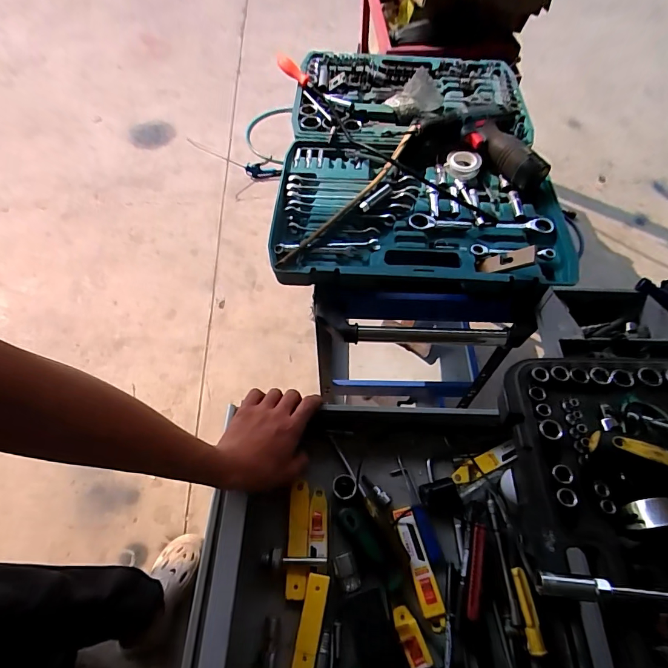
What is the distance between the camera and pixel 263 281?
1.449 meters

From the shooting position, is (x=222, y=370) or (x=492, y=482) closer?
(x=492, y=482)

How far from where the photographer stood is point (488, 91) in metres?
0.860

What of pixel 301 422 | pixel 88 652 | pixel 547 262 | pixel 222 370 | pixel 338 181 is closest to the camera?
pixel 301 422

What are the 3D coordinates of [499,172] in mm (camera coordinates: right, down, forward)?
(294, -285, 721)

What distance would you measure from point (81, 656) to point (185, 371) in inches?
31.44

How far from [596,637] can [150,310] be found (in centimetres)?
146.1

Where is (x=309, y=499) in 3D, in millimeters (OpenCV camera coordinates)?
(-31, 209, 496)

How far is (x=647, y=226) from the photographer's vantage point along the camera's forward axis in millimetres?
1645

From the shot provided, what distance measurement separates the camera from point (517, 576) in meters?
0.436

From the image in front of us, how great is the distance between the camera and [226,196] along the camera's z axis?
5.776ft

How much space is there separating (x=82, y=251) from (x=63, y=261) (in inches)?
4.33

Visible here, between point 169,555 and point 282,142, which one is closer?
point 169,555

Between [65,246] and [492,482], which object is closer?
[492,482]

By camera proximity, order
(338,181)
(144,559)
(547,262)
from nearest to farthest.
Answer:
(547,262), (338,181), (144,559)

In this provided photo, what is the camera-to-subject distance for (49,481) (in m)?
1.067

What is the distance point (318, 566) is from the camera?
444 mm

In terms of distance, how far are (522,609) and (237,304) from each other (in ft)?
4.008

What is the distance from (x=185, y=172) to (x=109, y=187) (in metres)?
0.327

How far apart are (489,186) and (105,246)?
1.456 metres

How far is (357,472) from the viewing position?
52.1cm

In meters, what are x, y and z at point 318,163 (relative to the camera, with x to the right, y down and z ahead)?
(-0.028, -0.309, 0.736)

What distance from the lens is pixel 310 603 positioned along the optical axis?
1.399ft
